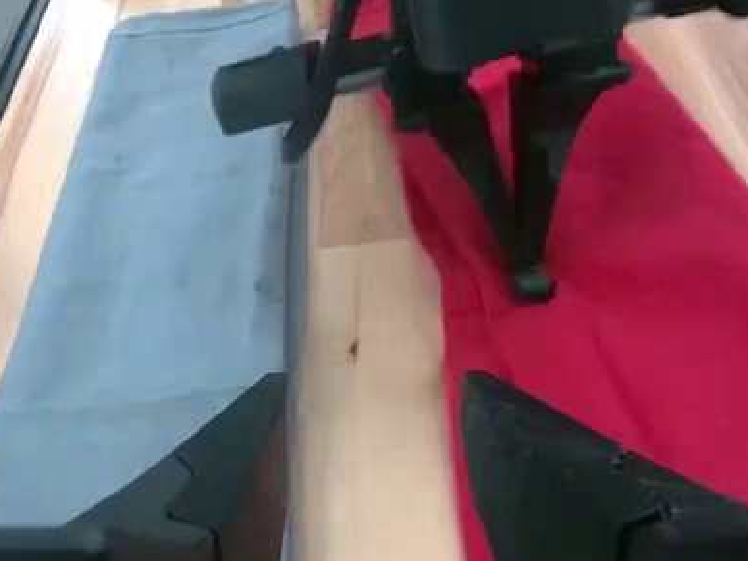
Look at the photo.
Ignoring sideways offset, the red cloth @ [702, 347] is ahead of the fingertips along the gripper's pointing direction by 3.4 inches.
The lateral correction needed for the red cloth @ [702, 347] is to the right.
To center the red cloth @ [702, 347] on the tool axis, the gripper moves 4.5 inches right and 1.3 inches down.
